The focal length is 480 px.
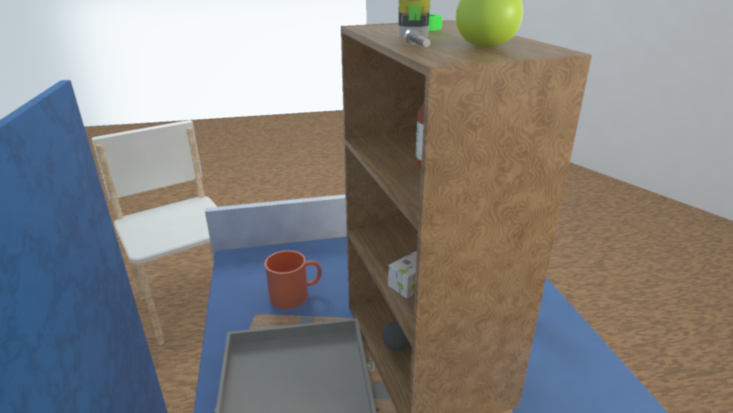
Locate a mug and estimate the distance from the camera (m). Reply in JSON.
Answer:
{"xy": [289, 283], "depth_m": 1.040}

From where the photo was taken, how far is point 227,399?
2.787 ft

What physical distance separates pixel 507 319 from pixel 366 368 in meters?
0.292

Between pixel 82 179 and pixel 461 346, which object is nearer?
pixel 461 346

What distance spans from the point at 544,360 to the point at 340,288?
0.468 meters

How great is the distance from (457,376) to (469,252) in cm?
22.9

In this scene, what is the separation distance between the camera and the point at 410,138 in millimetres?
878

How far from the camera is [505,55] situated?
0.561m

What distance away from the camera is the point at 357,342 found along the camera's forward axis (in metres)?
0.970

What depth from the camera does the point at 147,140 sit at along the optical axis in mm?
2145

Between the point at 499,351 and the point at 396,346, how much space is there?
0.740 ft

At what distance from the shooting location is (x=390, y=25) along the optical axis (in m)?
0.792

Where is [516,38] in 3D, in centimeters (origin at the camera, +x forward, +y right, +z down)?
(66.6, 20.8, -23.2)

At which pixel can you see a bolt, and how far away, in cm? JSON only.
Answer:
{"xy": [415, 38], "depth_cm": 60.6}

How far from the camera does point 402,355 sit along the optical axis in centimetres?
93.1

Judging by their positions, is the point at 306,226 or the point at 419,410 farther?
the point at 306,226

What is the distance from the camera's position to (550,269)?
262.2cm

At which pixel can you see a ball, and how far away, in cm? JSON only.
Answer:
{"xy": [395, 337], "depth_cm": 90.9}

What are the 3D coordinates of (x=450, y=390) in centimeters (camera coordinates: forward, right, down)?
(75.4, 13.2, 28.9)

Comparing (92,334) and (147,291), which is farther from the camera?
(147,291)
